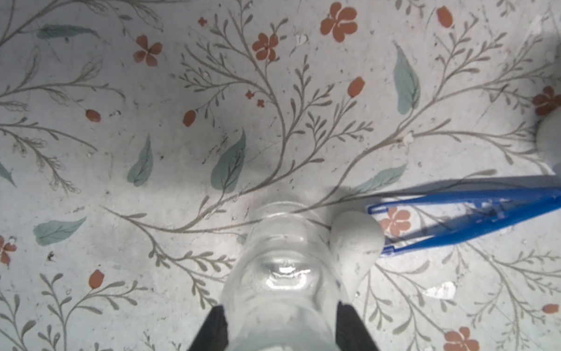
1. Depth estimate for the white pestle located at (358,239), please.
6.2 inches
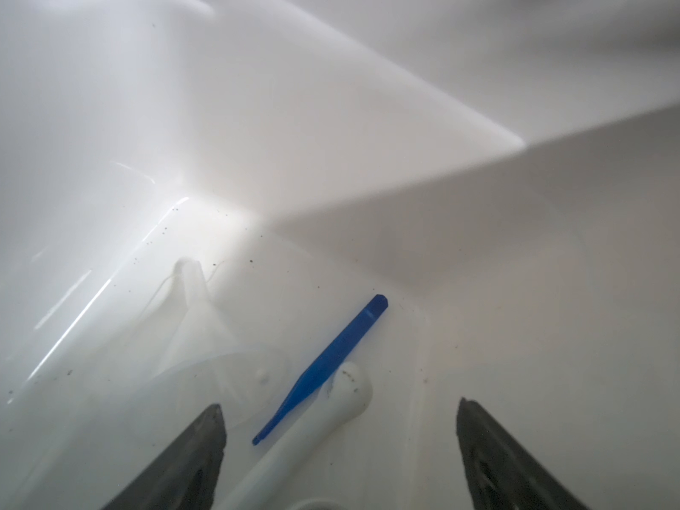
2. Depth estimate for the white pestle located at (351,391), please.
6.4 inches
